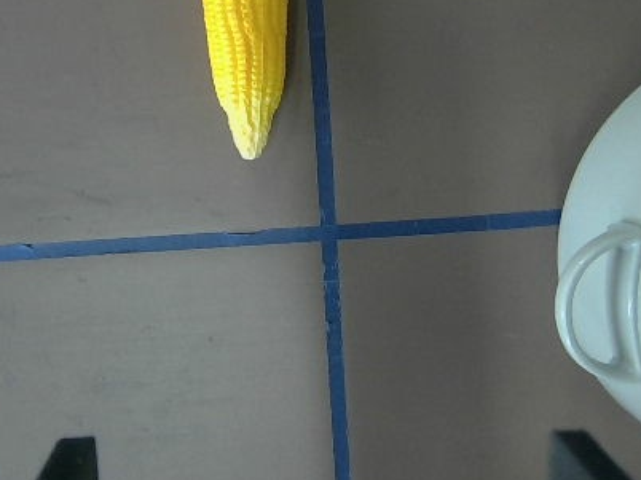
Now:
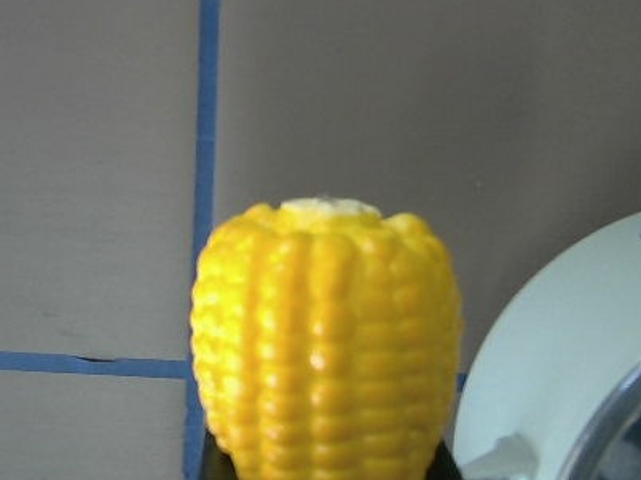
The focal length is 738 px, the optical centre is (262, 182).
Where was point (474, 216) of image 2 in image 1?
[549, 74]
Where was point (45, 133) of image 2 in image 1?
[181, 45]
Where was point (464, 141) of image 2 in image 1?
[535, 11]
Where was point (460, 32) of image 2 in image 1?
out of view
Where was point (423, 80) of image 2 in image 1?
out of view
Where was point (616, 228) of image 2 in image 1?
out of view
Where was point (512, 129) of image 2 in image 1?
out of view
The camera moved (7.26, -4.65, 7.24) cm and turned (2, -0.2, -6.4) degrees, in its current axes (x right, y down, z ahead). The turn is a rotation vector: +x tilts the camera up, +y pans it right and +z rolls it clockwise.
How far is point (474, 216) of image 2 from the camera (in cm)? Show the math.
In image 1: (549, 74)
Lens distortion: small
With the camera's turn undone = (549, 74) rotated by (-2, 0.2, 6.4) degrees = (560, 133)
Shift in x = 560 - 474 = 86 px
Pixels from centre = 560 - 262 = 298 px
Depth = (focal length * move right - pixels from centre * move ahead) / shift = (738 * 7.26 - 298 * 7.24) / 86 = (5357.88 - 2157.52) / 86 = 3200.36 / 86 = 37.2 cm
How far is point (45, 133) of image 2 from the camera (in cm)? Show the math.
In image 1: (181, 45)
Lens distortion: small
With the camera's turn undone = (181, 45) rotated by (-2, 0.2, 6.4) degrees = (198, 64)
Shift in x = 198 - 45 = 153 px
Pixels from centre = 198 - 262 = -64 px
Depth = (focal length * move right - pixels from centre * move ahead) / shift = (738 * 7.26 - (-64) * 7.24) / 153 = (5357.88 - (-463.36)) / 153 = 5821.24 / 153 = 38.0 cm
